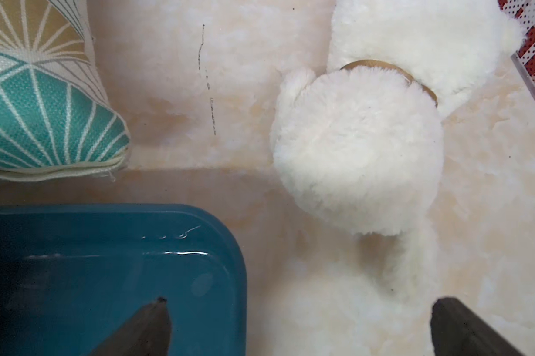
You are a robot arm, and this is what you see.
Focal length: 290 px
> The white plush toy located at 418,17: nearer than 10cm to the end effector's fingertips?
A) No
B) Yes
A) No
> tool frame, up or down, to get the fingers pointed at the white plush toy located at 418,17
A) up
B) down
A) up
